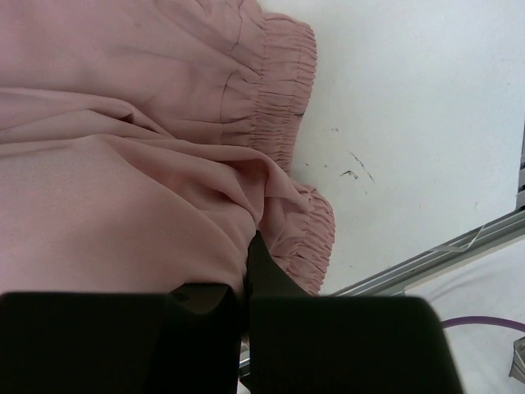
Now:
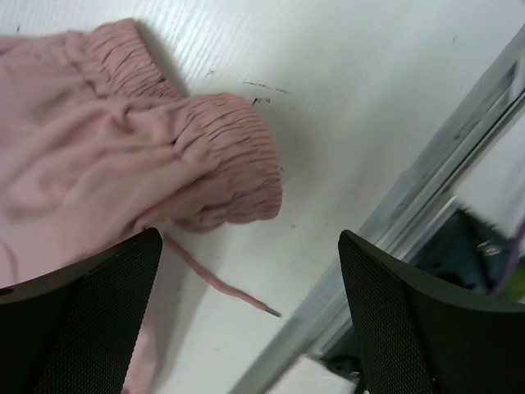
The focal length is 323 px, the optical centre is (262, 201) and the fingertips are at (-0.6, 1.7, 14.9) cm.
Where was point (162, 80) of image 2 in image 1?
[300, 114]
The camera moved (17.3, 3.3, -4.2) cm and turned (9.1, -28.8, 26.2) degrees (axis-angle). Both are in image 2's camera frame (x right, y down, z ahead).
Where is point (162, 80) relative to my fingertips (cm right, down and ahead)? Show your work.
Match in image 1: (300, 114)
Lens distortion: small
Corrected for the turn = (300, 114) rotated by (-9.1, 28.8, -26.2) degrees = (439, 107)
Shift in x = 439 − 162 = 277 px
Pixels from centre = 439 − 262 = 177 px
Depth = (focal length × move right − pixels from centre × move ahead) ÷ shift = (323 × 17.3 − 177 × (-4.2)) ÷ 277 = (5587.9 − (-743.4)) ÷ 277 = 6331.3 ÷ 277 = 22.9 cm
Right of the camera ≈ -7.2 cm
Down from the camera ≈ -8.7 cm
Offset = (right, down, depth) − fingertips = (-7.2, -8.7, 22.9) − (-0.6, 1.7, 14.9) = (-6.6, -10.4, 8.0) cm
Between the fingers? no
